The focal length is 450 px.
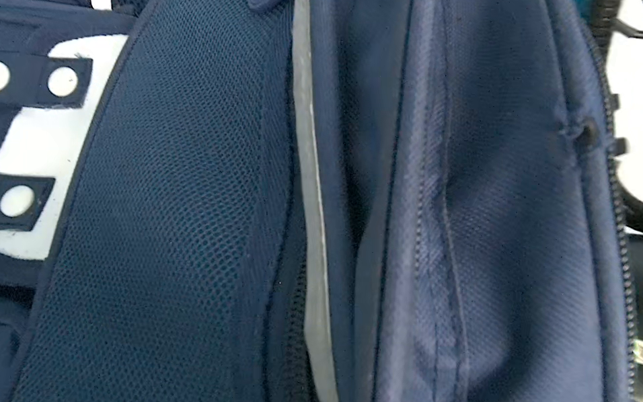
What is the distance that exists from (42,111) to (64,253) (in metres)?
0.134

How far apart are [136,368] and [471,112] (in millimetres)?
112

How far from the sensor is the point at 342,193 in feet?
0.353

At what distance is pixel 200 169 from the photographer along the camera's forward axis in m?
0.146

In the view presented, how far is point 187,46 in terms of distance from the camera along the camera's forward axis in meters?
0.168

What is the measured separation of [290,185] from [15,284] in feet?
0.560

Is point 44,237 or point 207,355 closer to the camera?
point 207,355

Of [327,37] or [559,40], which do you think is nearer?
[559,40]

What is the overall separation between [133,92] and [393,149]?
119 millimetres

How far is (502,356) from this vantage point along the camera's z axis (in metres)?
0.095

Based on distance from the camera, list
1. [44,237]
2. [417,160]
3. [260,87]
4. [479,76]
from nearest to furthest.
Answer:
1. [417,160]
2. [479,76]
3. [260,87]
4. [44,237]

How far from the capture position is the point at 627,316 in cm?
8.9

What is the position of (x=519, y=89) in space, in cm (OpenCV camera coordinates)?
(4.8, -2.5, 10.5)

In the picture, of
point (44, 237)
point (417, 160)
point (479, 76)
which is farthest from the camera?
point (44, 237)

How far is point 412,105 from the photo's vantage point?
3.72 inches

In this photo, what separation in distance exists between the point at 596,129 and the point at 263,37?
0.337ft

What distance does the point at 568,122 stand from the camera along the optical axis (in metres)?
0.096

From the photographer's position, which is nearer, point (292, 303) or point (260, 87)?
point (292, 303)

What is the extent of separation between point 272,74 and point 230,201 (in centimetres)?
3.9

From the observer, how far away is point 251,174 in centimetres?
13.5

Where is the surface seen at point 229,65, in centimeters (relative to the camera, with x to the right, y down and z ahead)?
(-2.9, -4.1, 15.5)

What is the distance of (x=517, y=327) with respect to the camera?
0.311ft

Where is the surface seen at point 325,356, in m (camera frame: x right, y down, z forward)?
(0.001, 0.033, 0.102)
